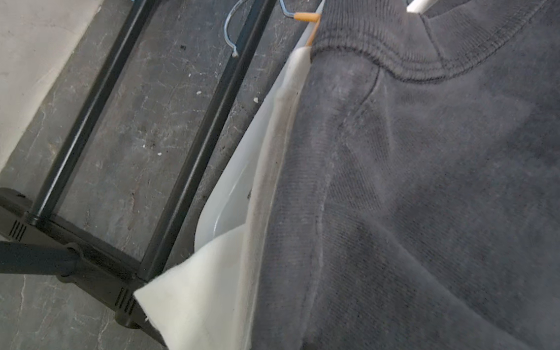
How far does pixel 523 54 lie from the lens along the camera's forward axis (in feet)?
0.43

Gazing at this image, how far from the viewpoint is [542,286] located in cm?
9.3

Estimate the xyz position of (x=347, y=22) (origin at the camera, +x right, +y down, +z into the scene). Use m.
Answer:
(0.022, -0.047, 0.110)

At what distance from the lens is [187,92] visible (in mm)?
356

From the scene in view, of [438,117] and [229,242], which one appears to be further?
[229,242]

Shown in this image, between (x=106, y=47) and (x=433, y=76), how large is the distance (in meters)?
0.42

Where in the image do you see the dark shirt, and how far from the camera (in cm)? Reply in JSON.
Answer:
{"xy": [528, 207], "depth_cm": 10.2}

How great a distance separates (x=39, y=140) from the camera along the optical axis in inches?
16.39

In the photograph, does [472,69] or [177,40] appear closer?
[472,69]

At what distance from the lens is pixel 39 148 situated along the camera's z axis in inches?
16.21

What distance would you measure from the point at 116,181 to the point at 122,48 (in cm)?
14.0

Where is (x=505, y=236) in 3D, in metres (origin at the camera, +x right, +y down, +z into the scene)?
(0.069, 0.018, 0.100)

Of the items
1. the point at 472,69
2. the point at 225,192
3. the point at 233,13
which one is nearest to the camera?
the point at 472,69

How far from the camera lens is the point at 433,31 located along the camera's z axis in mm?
132

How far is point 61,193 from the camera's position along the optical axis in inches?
14.48

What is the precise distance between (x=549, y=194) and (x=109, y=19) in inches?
19.51

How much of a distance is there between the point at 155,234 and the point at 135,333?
0.300ft

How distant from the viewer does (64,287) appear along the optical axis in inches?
13.25
